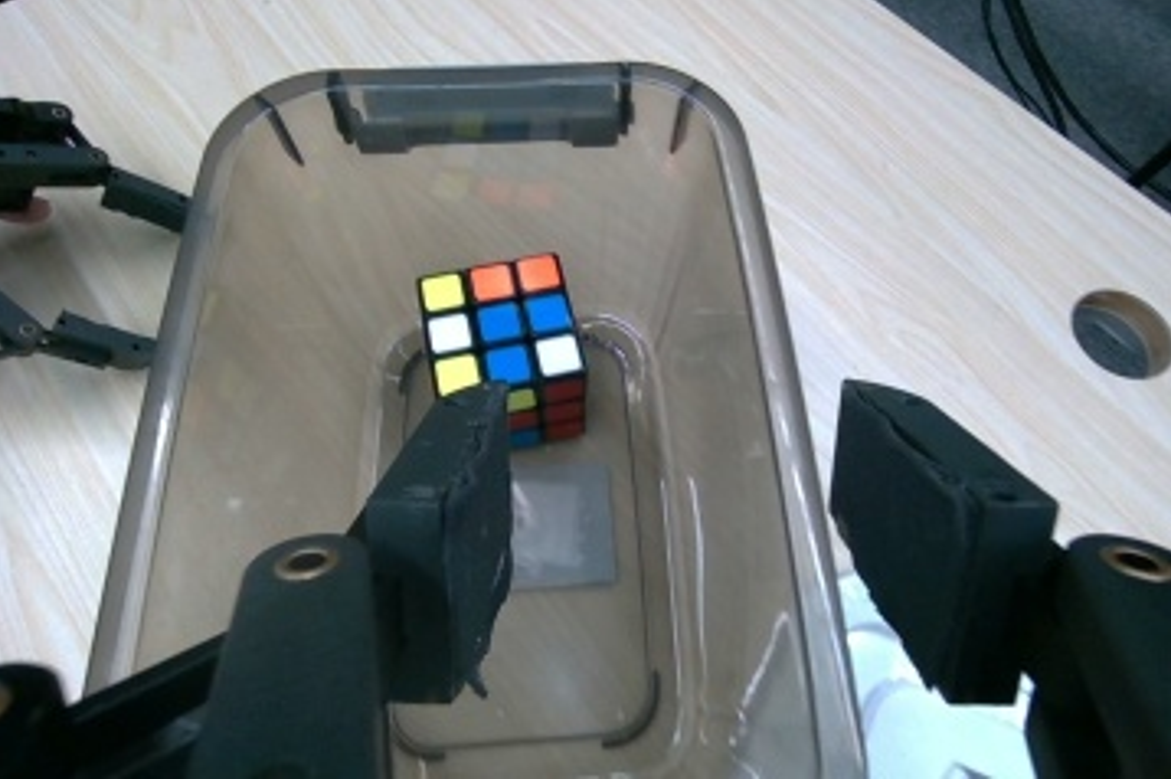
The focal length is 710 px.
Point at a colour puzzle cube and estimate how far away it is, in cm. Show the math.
Location: (498, 312)
Endpoints: (487, 263), (524, 446)
Size in the image = √((524 − 487)² + (446 − 263)²) = 187 px
Real size ≈ 7.7 cm
Depth = focal length × real size / size in the image = 710 × 7.7 / 187 = 29.2 cm
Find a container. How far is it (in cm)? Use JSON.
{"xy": [387, 178], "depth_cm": 25.9}
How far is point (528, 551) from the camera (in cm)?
29.2
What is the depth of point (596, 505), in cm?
30.1
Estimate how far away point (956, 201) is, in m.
0.375
